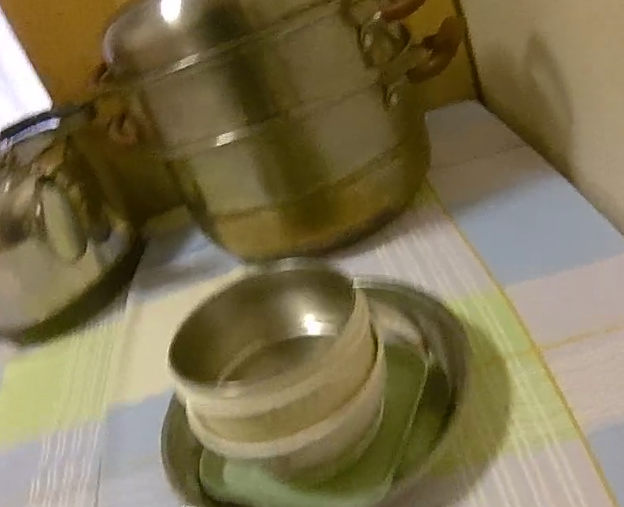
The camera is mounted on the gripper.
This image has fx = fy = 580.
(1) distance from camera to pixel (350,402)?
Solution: 309 millimetres.
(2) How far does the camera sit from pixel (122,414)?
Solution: 484 millimetres.
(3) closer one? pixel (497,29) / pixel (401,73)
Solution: Pixel (401,73).
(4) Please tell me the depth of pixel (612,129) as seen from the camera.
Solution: 430 millimetres.
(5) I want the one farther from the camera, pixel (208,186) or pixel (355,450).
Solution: Pixel (208,186).
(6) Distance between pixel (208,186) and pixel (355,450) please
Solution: 293 millimetres.
